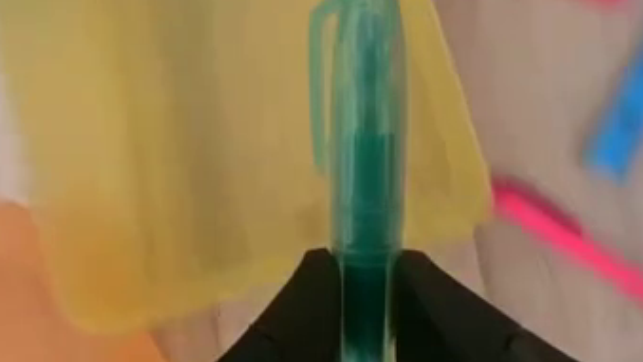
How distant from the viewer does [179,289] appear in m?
0.319

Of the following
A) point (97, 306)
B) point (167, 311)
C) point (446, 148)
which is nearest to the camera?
point (97, 306)

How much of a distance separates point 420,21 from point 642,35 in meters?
0.103

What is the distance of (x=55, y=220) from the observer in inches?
13.03

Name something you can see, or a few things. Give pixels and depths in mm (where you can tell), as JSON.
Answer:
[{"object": "green marker", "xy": [361, 116], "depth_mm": 95}, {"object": "clip", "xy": [348, 12]}]

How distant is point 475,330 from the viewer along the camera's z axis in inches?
2.94

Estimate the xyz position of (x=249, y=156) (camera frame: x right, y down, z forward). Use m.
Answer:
(-0.037, -0.013, 0.315)

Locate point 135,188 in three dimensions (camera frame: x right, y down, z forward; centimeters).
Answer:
(-9.9, 0.4, 32.4)

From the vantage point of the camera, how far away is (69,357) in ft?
1.077

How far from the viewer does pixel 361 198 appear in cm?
9.7

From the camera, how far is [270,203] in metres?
0.312

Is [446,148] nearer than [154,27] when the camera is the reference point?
Yes

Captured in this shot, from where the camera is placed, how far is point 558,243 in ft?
0.931

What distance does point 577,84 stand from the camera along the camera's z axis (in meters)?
0.291

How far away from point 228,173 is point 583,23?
18.7 centimetres

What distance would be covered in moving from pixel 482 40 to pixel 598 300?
0.442ft

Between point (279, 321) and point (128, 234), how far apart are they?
26.6 centimetres

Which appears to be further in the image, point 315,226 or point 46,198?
point 46,198
